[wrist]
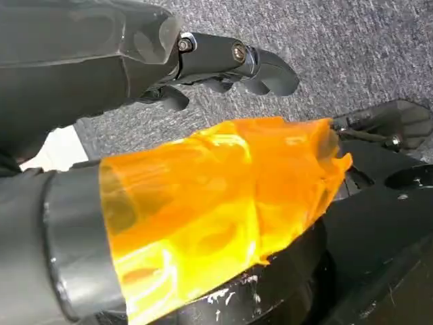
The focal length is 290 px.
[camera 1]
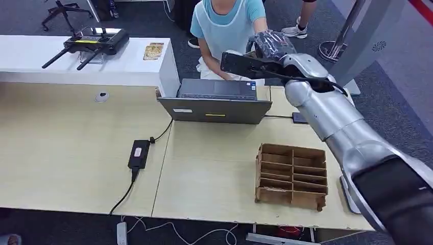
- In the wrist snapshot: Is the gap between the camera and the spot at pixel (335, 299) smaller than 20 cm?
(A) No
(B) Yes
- B
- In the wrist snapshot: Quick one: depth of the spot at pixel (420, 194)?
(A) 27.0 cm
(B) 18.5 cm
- B
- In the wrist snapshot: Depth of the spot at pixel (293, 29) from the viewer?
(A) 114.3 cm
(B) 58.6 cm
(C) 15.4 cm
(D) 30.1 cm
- B
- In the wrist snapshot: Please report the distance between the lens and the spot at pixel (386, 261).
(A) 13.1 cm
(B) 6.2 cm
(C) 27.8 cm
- A
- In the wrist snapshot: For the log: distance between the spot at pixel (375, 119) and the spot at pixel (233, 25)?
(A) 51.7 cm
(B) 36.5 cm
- B
